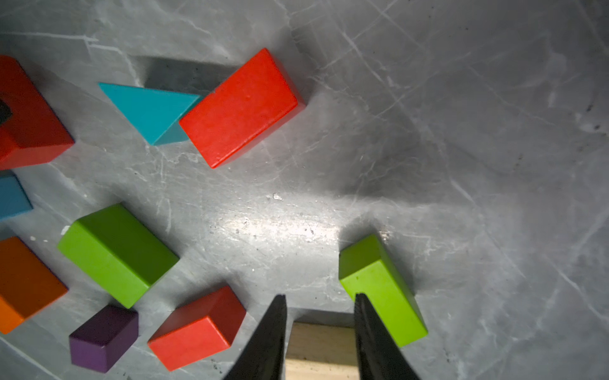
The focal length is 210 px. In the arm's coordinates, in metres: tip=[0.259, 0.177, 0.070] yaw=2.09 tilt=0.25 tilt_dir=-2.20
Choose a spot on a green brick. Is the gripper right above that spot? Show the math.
Green brick: pixel (108, 243)
Going straight down, the gripper lands at: (320, 239)
Error right in the image ≈ -0.139 m
Error up in the image ≈ 0.003 m
Image right, in the arm's axes = (cos(yaw), sin(yaw)) = (cos(2.09), sin(2.09)) = (-0.496, 0.868)
Image up, in the arm's axes = (-sin(yaw), cos(yaw)) = (-0.868, -0.496)
Move = error right · image right + error up · image up = -0.139 · (-0.496, 0.868) + 0.003 · (-0.868, -0.496) = (0.066, -0.122) m
New position = tip + move = (0.259, 0.177) + (0.066, -0.122) = (0.325, 0.055) m
Distance to move = √(0.066² + (-0.122)²) = 0.139 m
Lined up (within 0.02 m)? 0.139 ≥ 0.02, so no
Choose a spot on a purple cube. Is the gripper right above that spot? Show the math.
Purple cube: pixel (100, 341)
Going straight down, the gripper lands at: (320, 239)
Error right in the image ≈ -0.169 m
Error up in the image ≈ -0.078 m
Image right, in the arm's axes = (cos(yaw), sin(yaw)) = (cos(2.09), sin(2.09)) = (-0.496, 0.868)
Image up, in the arm's axes = (-sin(yaw), cos(yaw)) = (-0.868, -0.496)
Move = error right · image right + error up · image up = -0.169 · (-0.496, 0.868) + (-0.078) · (-0.868, -0.496) = (0.152, -0.108) m
New position = tip + move = (0.259, 0.177) + (0.152, -0.108) = (0.411, 0.069) m
Distance to move = √(0.152² + (-0.108)²) = 0.186 m
Lined up (within 0.02 m)? 0.186 ≥ 0.02, so no
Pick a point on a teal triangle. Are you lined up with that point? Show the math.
Teal triangle: pixel (153, 110)
Going straight down, the gripper lands at: (320, 239)
Error right in the image ≈ -0.087 m
Error up in the image ≈ 0.081 m
Image right, in the arm's axes = (cos(yaw), sin(yaw)) = (cos(2.09), sin(2.09)) = (-0.496, 0.868)
Image up, in the arm's axes = (-sin(yaw), cos(yaw)) = (-0.868, -0.496)
Move = error right · image right + error up · image up = -0.087 · (-0.496, 0.868) + 0.081 · (-0.868, -0.496) = (-0.027, -0.116) m
New position = tip + move = (0.259, 0.177) + (-0.027, -0.116) = (0.232, 0.061) m
Distance to move = √((-0.027)² + (-0.116)²) = 0.119 m
Lined up (within 0.02 m)? 0.119 ≥ 0.02, so no
